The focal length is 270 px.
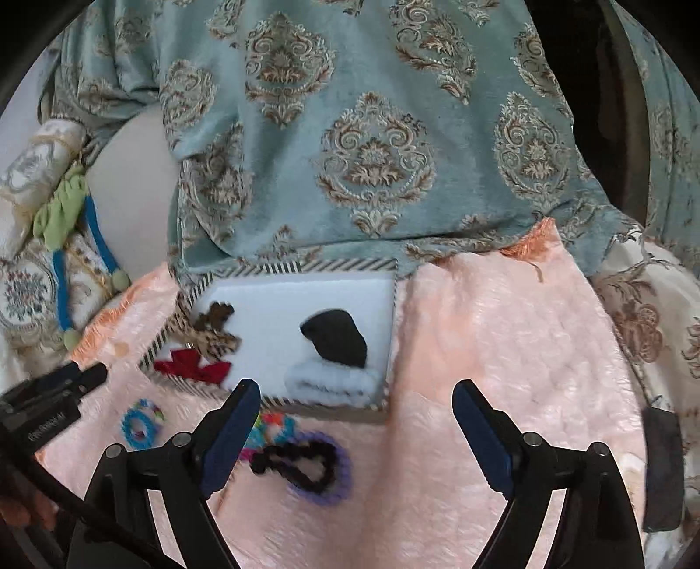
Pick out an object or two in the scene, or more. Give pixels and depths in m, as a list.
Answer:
- pale scrunchie (333, 381): 0.229 m

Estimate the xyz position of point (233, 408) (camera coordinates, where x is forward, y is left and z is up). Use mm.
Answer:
(82, 41, -34)

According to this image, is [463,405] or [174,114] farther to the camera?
[174,114]

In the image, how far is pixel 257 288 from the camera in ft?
1.407

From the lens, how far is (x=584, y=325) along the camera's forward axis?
25.1 centimetres

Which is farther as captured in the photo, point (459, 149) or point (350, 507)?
point (459, 149)

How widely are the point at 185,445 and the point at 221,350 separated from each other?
283 millimetres

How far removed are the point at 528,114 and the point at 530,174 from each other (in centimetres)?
12.6

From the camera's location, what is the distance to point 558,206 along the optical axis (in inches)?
15.10

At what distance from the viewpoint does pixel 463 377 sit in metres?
0.246

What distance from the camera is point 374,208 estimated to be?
431mm

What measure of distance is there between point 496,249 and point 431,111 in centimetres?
24.7

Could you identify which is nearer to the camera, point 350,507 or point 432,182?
point 350,507

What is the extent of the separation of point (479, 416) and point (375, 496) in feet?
0.454

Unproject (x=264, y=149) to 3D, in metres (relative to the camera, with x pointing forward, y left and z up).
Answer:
(0.401, 0.157, 0.288)

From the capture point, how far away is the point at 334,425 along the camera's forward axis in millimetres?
231

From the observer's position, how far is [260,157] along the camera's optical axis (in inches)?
16.01

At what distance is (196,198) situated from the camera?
430mm
